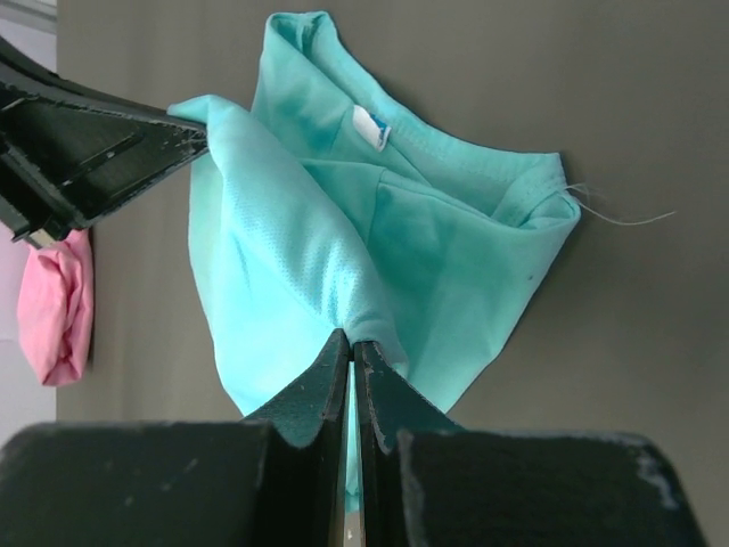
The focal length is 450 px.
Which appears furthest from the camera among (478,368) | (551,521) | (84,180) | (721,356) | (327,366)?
(84,180)

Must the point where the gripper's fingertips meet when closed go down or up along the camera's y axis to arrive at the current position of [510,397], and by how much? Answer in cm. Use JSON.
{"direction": "down", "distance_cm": 3.3}

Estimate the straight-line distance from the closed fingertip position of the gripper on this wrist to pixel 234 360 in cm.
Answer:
6.8

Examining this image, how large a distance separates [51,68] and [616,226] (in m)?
0.75

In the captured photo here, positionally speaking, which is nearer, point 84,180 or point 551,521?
point 551,521

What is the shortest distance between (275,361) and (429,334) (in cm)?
7.3

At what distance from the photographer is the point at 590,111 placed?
171 millimetres

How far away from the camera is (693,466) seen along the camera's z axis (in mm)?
155

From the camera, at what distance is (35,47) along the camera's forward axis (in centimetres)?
60.4

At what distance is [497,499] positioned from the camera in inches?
1.20

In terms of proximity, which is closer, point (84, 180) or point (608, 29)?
point (608, 29)

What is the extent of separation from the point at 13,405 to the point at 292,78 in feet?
2.41

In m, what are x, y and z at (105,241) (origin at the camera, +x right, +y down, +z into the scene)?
(-0.293, -0.041, 0.501)

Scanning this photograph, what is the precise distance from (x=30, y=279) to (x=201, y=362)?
40.0 centimetres

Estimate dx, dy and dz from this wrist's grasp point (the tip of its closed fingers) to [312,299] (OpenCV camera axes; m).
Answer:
(-0.014, -0.013, 0.008)

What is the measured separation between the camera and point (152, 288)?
429 millimetres

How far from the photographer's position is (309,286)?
0.16m

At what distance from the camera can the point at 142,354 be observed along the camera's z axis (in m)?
0.45

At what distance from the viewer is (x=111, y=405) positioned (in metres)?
0.52

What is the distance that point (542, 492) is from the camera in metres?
0.03

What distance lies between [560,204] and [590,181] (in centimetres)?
1.4

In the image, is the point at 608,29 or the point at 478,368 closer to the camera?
the point at 608,29

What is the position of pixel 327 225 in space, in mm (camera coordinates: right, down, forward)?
(-14, -19, 166)

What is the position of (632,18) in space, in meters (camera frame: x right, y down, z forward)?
(0.097, -0.094, 0.160)

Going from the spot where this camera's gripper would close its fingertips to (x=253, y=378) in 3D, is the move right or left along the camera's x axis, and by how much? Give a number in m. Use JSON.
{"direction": "left", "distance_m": 0.043}

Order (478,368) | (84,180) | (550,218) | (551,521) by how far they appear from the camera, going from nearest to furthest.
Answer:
1. (551,521)
2. (550,218)
3. (478,368)
4. (84,180)

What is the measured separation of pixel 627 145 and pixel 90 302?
22.16 inches
